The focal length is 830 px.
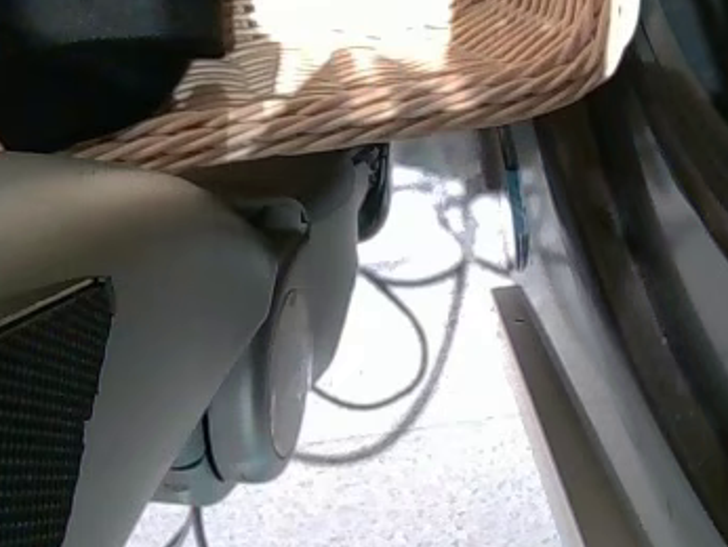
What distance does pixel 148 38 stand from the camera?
24.4 cm

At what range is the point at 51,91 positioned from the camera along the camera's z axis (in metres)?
0.247

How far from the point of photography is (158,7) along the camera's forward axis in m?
0.244

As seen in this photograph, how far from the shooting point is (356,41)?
0.273m

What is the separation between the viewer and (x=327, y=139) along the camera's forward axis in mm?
229

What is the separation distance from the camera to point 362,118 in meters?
0.227
